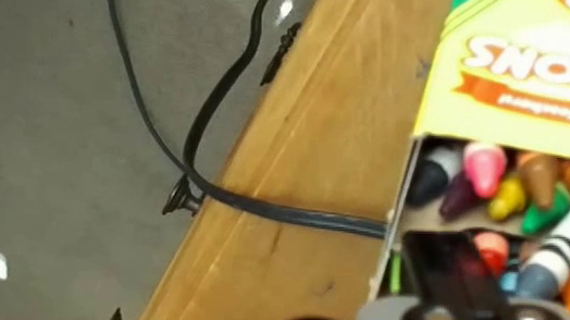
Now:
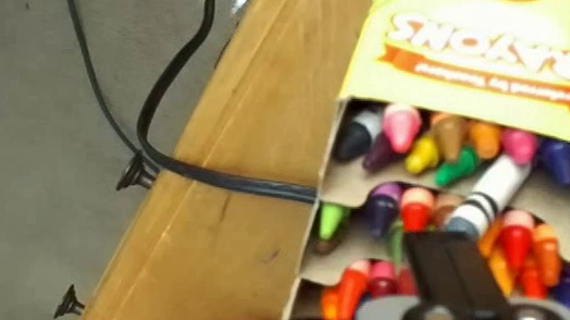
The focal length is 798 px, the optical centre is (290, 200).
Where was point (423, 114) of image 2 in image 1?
[509, 153]
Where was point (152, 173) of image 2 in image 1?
[199, 197]
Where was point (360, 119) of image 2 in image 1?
[436, 157]
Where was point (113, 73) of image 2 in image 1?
[157, 87]
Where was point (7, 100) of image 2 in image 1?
[52, 116]
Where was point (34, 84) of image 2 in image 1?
[78, 100]
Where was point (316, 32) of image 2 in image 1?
[374, 55]
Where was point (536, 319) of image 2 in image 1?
on the gripper
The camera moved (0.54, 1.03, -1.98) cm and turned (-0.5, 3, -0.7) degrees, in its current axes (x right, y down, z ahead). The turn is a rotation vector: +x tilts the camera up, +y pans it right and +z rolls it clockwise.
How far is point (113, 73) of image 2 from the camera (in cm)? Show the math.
Same point in image 1: (157, 87)
Lens distortion: small
With the camera's turn undone = (157, 87) rotated by (0.5, -3, 0.7) degrees = (115, 77)
Parallax in y = 77 − 73 = 4 px, too small to triangulate
Estimated depth ≈ 137.0 cm
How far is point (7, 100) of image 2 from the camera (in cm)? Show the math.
Same point in image 1: (52, 116)
Lens distortion: small
With the camera's turn undone = (52, 116) rotated by (0.5, -3, 0.7) degrees = (7, 104)
Parallax in y = 104 − 100 = 4 px, too small to triangulate
Estimated depth ≈ 148.8 cm
